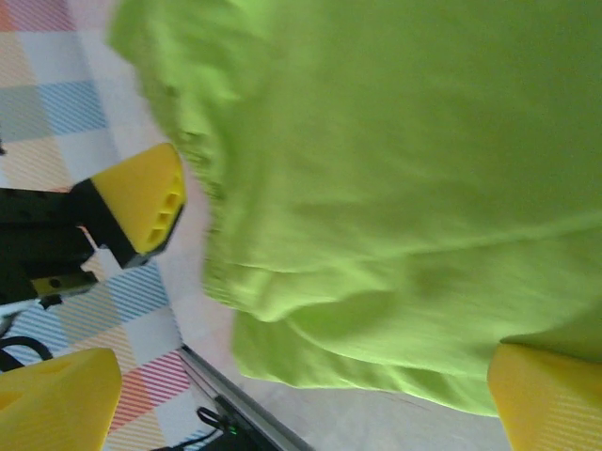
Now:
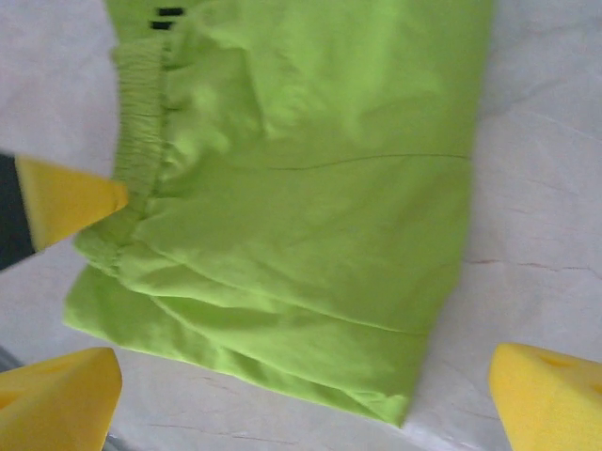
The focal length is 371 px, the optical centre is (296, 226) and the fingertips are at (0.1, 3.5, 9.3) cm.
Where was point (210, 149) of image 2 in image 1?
[214, 104]
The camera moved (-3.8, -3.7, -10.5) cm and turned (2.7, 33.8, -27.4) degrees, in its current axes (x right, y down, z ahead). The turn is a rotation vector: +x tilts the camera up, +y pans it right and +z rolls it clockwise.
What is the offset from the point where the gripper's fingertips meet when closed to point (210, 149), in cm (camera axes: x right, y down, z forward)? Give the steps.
Same point in image 1: (214, 104)
Lens distortion: small
Corrected for the turn = (214, 104) rotated by (-2.7, -33.8, 27.4) degrees = (25, -5)
Shift in x = 25 - 210 = -185 px
Pixels from centre = 25 - 296 = -271 px
Depth = (focal length · move right - pixels from centre · move ahead) / shift = (371 · (-3.8) - (-271) · (-10.5)) / (-185) = (-1409.8 - 2845.5) / (-185) = -4255.3 / (-185) = 23.0 cm
Right of the camera = (x - centre x) · depth / focal length = (210 - 296) · 23.0 / 371 = -5.3 cm
Down from the camera = (y - centre y) · depth / focal length = (149 - 226) · 23.0 / 371 = -4.8 cm
Offset = (right, down, depth) - fingertips = (-5.3, -4.8, 23.0) - (0.1, 3.5, 9.3) = (-5.4, -8.3, 13.7) cm
If I closed now, would that point be between the fingertips? no
